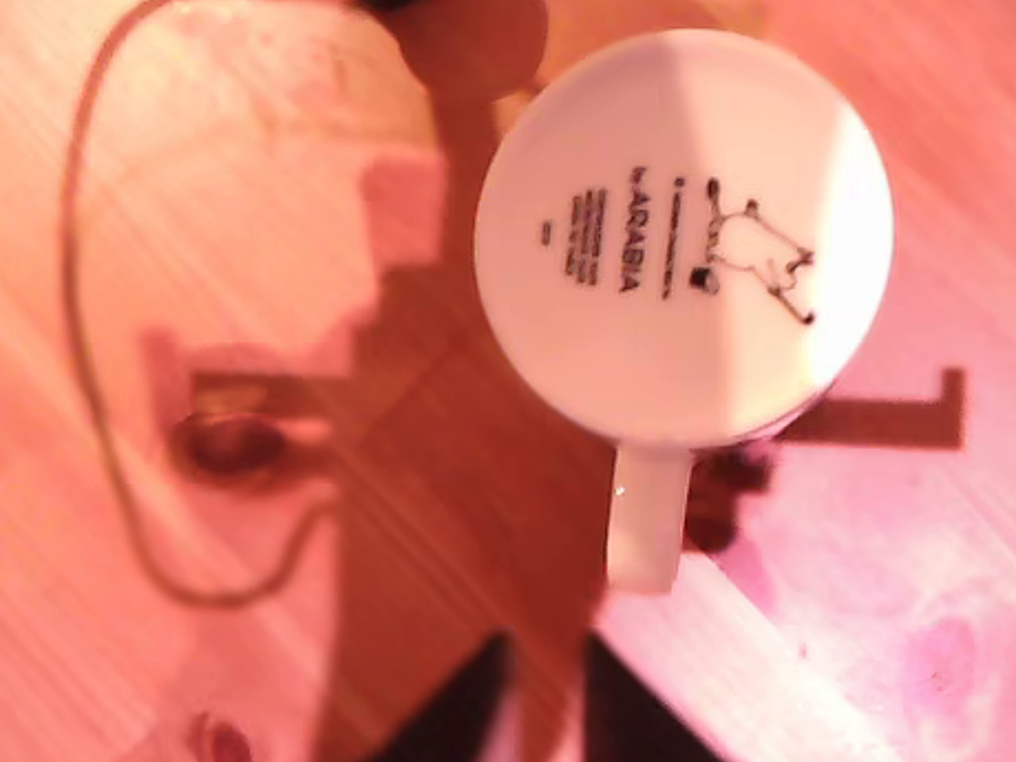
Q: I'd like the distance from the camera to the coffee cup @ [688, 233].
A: about 0.170 m
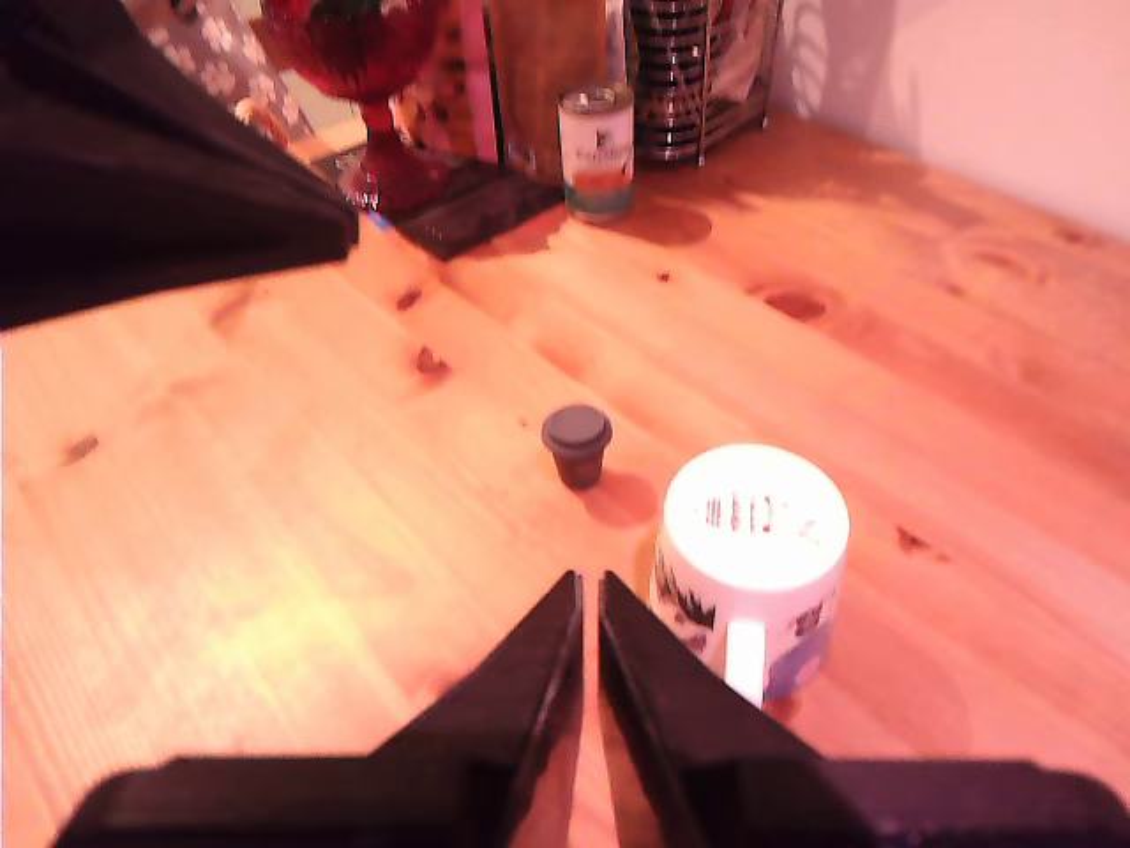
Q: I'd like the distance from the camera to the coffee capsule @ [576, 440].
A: about 0.397 m
